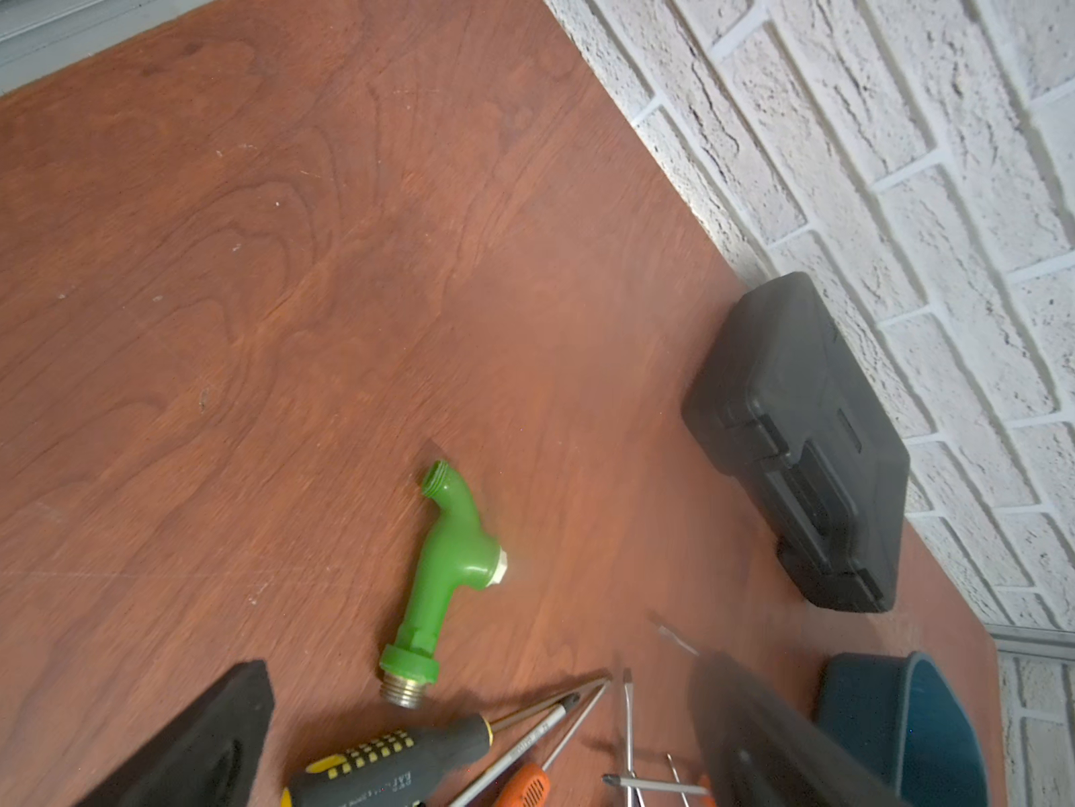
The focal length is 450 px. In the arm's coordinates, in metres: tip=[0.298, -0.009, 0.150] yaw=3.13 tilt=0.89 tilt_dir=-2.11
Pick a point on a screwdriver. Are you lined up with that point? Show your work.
Screwdriver: at (394, 769)
Where the gripper would land if it went straight down: (326, 601)
Offset right in the image ~ 0.029 m
Offset up in the image ~ -0.063 m
Image right, in the arm's axes = (cos(yaw), sin(yaw)) = (cos(3.13), sin(3.13)) = (-1.000, 0.012)
Image up, in the arm's axes = (-sin(yaw), cos(yaw)) = (-0.012, -1.000)
Move = offset right * image right + offset up * image up = 0.029 * (-1.000, 0.012) + (-0.063) * (-0.012, -1.000) = (-0.028, 0.063) m
Target = tip + move = (0.298, -0.009) + (-0.028, 0.063) = (0.270, 0.054) m
Distance to move = sqrt((-0.028)**2 + 0.063**2) = 0.069 m
Lined up (within 0.02 m)? 0.069 >= 0.02, so no
